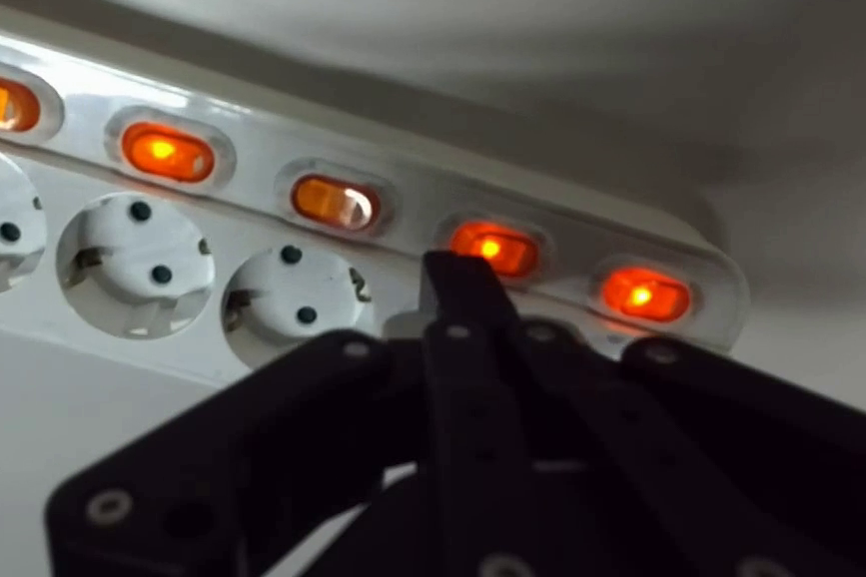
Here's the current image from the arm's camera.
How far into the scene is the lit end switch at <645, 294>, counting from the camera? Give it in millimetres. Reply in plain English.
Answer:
The lit end switch at <645, 294> appears at a camera distance of 188 millimetres.
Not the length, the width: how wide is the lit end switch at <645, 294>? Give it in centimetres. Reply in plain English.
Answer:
The lit end switch at <645, 294> has a width of 1.5 centimetres.
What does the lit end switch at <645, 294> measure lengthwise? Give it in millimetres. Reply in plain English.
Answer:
Based on the photo, the length of the lit end switch at <645, 294> is estimated at 25 millimetres.
